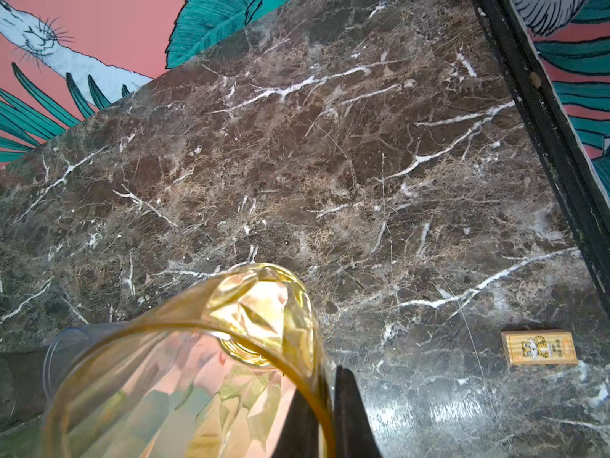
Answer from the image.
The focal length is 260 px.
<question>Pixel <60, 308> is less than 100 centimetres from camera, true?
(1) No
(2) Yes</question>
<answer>(2) Yes</answer>
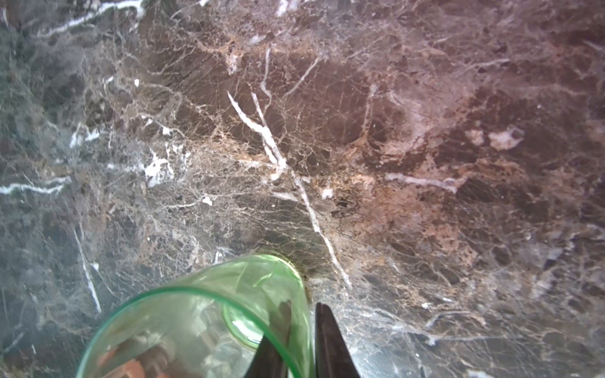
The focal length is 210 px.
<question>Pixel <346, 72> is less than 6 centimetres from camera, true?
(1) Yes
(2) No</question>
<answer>(2) No</answer>
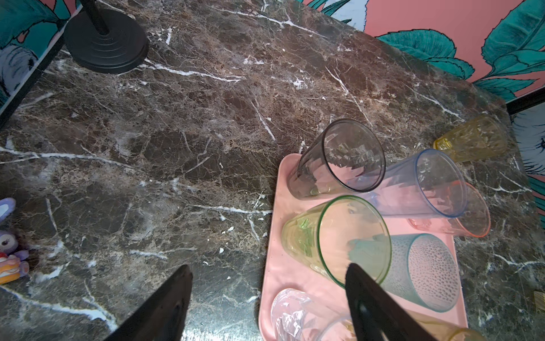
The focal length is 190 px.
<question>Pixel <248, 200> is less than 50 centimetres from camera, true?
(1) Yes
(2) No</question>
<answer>(1) Yes</answer>
